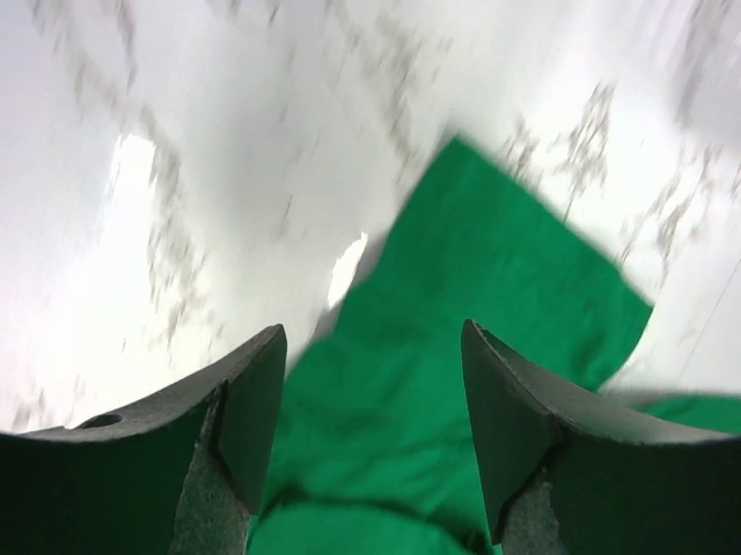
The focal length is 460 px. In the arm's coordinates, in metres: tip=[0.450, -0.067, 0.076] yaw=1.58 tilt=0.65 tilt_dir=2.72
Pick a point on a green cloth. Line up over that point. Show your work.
Green cloth: at (374, 473)
Spot straight below the gripper: (332, 283)
Error right in the picture ≈ 0.018 m
Error up in the picture ≈ -0.107 m
Picture right, in the arm's axes = (cos(yaw), sin(yaw)) = (cos(1.58), sin(1.58)) = (-0.009, 1.000)
Picture up, in the arm's axes = (-sin(yaw), cos(yaw)) = (-1.000, -0.009)
Move = error right × picture right + error up × picture up = 0.018 × (-0.009, 1.000) + (-0.107) × (-1.000, -0.009) = (0.107, 0.019) m
Goal = tip + move = (0.450, -0.067) + (0.107, 0.019) = (0.557, -0.048) m
Length of the move = √(0.107² + 0.019²) = 0.109 m
Lined up already (within 0.02 m)? 0.109 ≥ 0.02, so no
